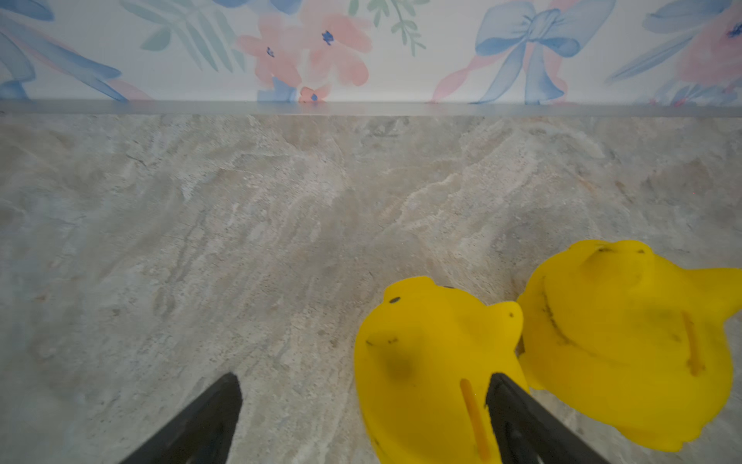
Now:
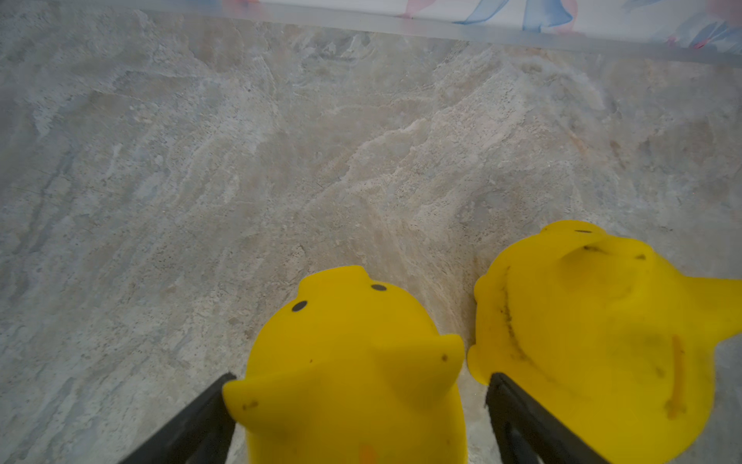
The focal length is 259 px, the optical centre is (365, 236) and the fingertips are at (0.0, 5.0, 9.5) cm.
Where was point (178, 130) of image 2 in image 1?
[277, 191]
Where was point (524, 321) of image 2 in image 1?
[563, 314]
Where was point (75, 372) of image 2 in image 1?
[205, 372]
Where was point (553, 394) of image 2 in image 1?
[597, 366]
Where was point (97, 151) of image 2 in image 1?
[222, 208]
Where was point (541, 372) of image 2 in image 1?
[584, 350]
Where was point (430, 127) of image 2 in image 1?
[462, 179]
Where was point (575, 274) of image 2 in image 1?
[596, 271]
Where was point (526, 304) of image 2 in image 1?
[563, 300]
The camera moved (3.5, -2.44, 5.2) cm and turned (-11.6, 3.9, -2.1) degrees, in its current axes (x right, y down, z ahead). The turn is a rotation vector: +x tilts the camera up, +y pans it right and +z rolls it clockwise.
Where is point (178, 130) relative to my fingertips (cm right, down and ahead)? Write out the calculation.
Match in image 1: (277, 191)
Lens distortion: small
Corrected for the turn = (277, 191) rotated by (11.6, -3.9, 2.1) degrees = (254, 128)
Shift in x = 254 − 178 = 76 px
Pixels from centre = 254 − 365 = -111 px
Depth = (focal length × move right − pixels from centre × move ahead) / shift = (259 × 3.5 − (-111) × 5.2) / 76 = (906.5 − (-577.2)) / 76 = 1483.7 / 76 = 19.5 cm
Right of the camera ≈ -14.1 cm
Down from the camera ≈ -7.5 cm
Offset = (right, down, depth) − fingertips = (-14.1, -7.5, 19.5) − (0.0, 5.0, 9.5) = (-14.1, -12.5, 10.0) cm
Between the fingers? no
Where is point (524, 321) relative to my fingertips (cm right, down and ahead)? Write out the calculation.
Match in image 1: (563, 314)
Lens distortion: small
Corrected for the turn = (563, 314) rotated by (11.6, -3.9, 2.1) degrees = (528, 263)
Shift in y = 263 − 321 = -58 px
Pixels from centre = 263 − 236 = 27 px
Depth = (focal length × move down − pixels from centre × move ahead) / shift = (259 × (-2.44) − 27 × 5.2) / (-58) = (-631.96 − 140.4) / (-58) = -772.36 / (-58) = 13.3 cm
Right of the camera ≈ 8.2 cm
Down from the camera ≈ 4.1 cm
Offset = (right, down, depth) − fingertips = (8.2, 4.1, 13.3) − (0.0, 5.0, 9.5) = (8.2, -0.9, 3.8) cm
Between the fingers? no
